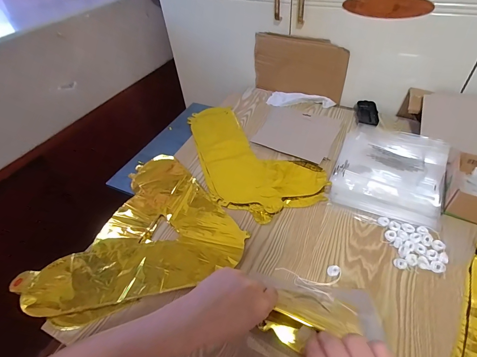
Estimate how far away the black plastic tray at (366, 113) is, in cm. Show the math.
Edge pixels: (366, 100), (366, 124)
Physical size ≈ 6.8 cm
Size in pixels = 124 - 100 = 24 px
Focal length ≈ 280 px
Distance from the camera = focal length · physical size / size in pixels = 280 · 6.8 / 24 = 79.3 cm
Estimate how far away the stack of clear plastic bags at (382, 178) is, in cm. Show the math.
Edge pixels: (335, 162), (443, 189)
Physical size ≈ 25.2 cm
Size in pixels = √((443 - 335)² + (189 - 162)²) = 111 px
Distance from the camera = focal length · physical size / size in pixels = 280 · 25.2 / 111 = 63.6 cm
